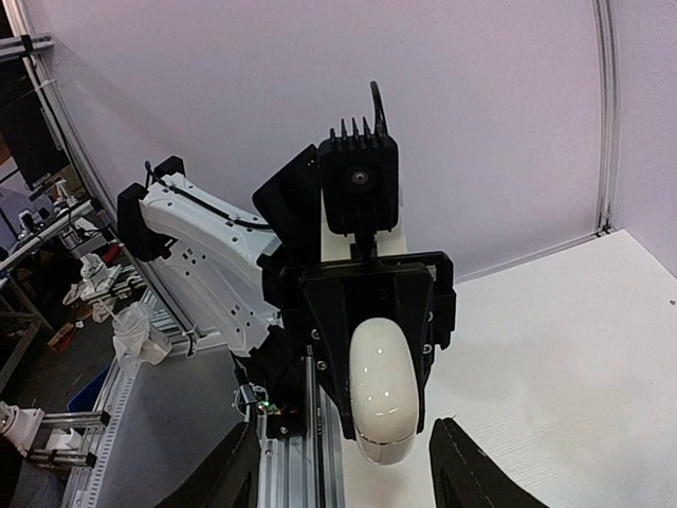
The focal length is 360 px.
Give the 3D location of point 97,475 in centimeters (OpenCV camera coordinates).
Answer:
(-50.6, 46.4, 53.4)

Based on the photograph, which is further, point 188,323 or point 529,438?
point 188,323

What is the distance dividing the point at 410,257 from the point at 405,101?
17.46 inches

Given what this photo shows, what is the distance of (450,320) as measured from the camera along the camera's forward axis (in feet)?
0.710

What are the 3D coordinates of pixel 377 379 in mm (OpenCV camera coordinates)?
(12, 41, 112)

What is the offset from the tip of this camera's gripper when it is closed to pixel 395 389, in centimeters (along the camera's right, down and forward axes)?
(1.6, -0.9, 1.5)

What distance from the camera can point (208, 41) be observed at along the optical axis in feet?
1.578

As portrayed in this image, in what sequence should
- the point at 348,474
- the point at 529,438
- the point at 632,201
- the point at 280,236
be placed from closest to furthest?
the point at 280,236 < the point at 529,438 < the point at 348,474 < the point at 632,201

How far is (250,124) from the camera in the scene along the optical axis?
0.566 meters

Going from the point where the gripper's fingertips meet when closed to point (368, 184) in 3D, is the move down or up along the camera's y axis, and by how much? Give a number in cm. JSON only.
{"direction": "up", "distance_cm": 8.4}

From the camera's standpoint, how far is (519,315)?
58.9 centimetres

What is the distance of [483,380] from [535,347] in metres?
0.107

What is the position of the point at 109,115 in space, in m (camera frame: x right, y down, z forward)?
(-0.415, -0.246, 0.525)

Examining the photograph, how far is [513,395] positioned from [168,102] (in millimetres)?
729

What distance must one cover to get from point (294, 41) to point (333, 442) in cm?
62.8

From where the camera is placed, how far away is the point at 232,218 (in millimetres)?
364

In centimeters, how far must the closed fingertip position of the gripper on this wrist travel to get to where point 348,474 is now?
45.4

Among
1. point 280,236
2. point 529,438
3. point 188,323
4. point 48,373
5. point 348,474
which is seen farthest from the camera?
point 48,373

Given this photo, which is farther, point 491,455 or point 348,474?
point 348,474

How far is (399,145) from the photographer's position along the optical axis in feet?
1.992

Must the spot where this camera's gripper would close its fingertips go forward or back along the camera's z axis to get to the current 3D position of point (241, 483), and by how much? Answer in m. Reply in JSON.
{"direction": "back", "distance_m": 0.018}

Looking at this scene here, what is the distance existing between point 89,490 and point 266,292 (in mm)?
655

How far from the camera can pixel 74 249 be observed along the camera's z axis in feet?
2.391

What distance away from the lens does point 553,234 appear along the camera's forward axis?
28.87 inches

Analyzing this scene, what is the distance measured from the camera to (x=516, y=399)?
0.468 meters

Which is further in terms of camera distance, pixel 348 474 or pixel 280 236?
pixel 348 474

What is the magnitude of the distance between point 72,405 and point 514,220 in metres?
1.772
